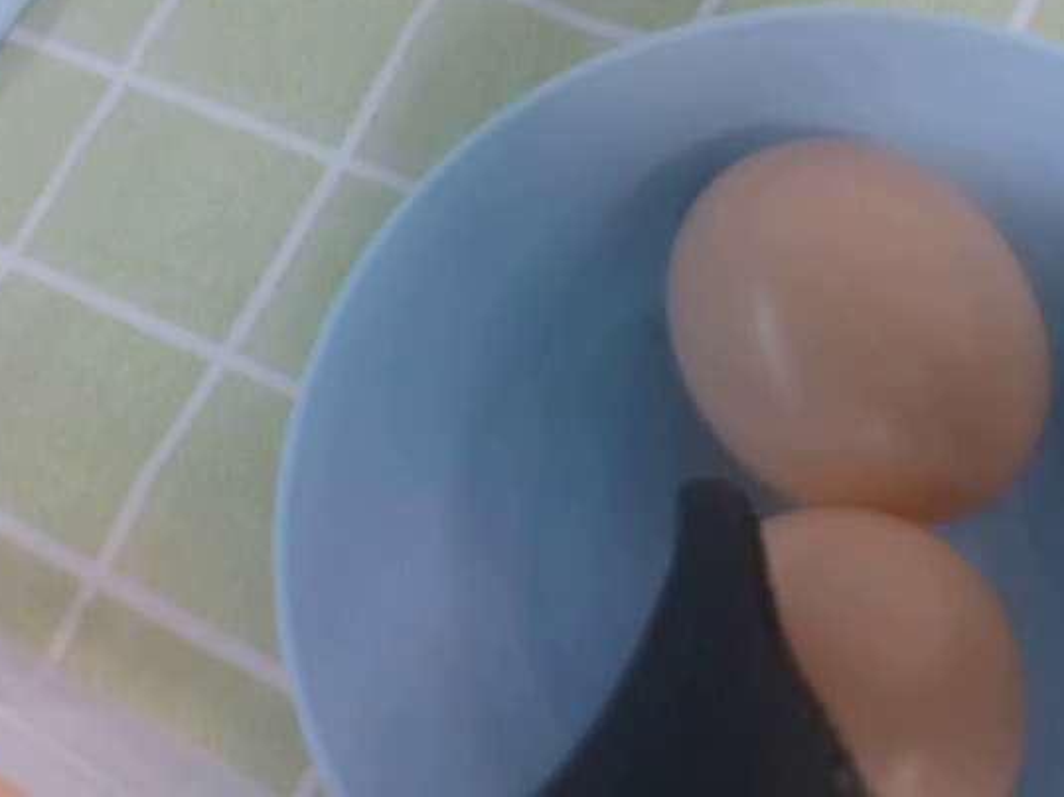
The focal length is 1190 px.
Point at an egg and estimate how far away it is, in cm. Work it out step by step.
Pixel: (857, 324)
Endpoints: (831, 503), (888, 152)
Size in the image = sqrt((888 - 831)^2 + (503 - 152)^2) = 356 px
Physical size: about 4.9 cm
Distance = focal length * physical size / size in the image = 1190 * 4.9 / 356 = 16.4 cm
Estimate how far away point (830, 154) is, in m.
0.165
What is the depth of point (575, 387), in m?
0.187
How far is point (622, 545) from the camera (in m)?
0.181
